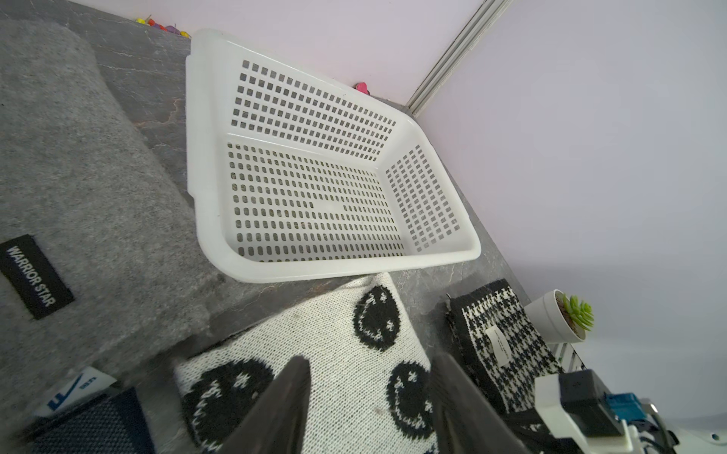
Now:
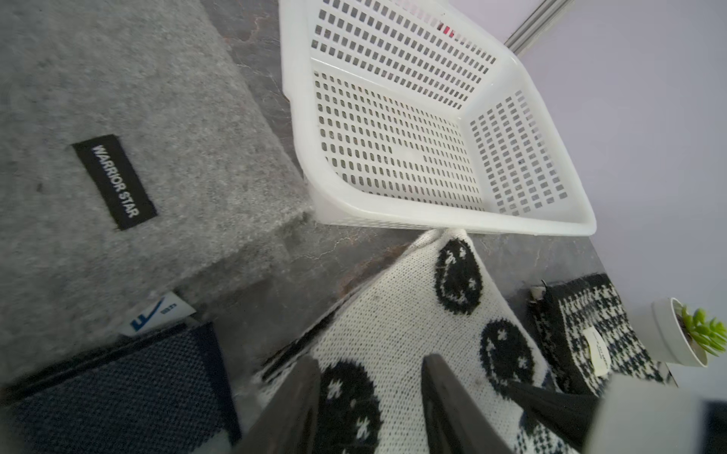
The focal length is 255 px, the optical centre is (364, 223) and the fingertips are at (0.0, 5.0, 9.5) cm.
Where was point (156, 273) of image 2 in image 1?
[74, 352]
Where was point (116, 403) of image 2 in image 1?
out of view
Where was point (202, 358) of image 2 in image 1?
[123, 422]
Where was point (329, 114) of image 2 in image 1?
[251, 181]
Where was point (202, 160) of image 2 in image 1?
[119, 245]
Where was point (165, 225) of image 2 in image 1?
[83, 308]
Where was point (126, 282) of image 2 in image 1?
[43, 365]
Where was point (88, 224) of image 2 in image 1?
[3, 319]
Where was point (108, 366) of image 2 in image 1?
[25, 447]
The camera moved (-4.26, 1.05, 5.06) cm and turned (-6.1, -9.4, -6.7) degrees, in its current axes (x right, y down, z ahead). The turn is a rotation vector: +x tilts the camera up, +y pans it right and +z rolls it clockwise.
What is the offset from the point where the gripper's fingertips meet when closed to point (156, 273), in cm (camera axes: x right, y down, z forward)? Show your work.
Same point in image 1: (74, 352)
Lens distortion: small
With the camera's turn undone = (74, 352) rotated by (6.1, 9.4, 6.7) degrees = (155, 278)
Shift in y = 278 - 273 = 5 px, too small to triangulate
Depth by eye ~ 12.8 cm
Right of the camera ~ -10.5 cm
Down from the camera ~ 2.3 cm
From the fingertips = (right, down, depth) - fingertips = (-10.5, 2.3, 12.8) - (0.0, 5.0, 9.5) = (-10.5, -2.7, 3.3) cm
Between the fingers? no
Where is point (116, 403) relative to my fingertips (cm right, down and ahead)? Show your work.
Same point in image 1: out of view, so can't triangulate
Depth by eye ~ 11.1 cm
Right of the camera ~ -10.9 cm
Down from the camera ~ 7.4 cm
From the fingertips = (right, down, depth) - fingertips = (-10.9, 7.4, 11.1) - (0.0, 5.0, 9.5) = (-10.9, 2.4, 1.6) cm
Between the fingers? no
